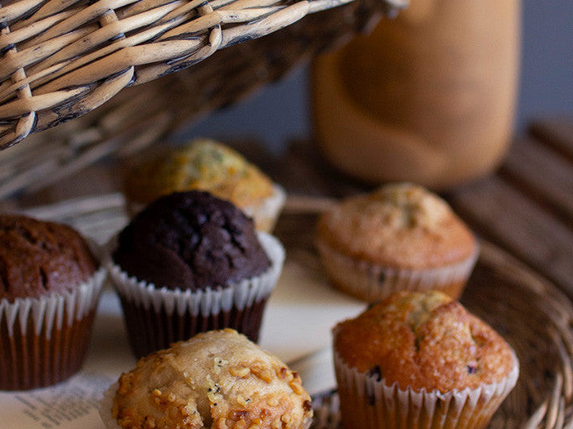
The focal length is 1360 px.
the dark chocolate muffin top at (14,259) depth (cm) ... 53.7
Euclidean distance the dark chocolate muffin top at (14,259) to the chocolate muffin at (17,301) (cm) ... 1.8
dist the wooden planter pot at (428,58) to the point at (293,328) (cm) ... 22.1
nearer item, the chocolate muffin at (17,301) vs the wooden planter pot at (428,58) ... chocolate muffin
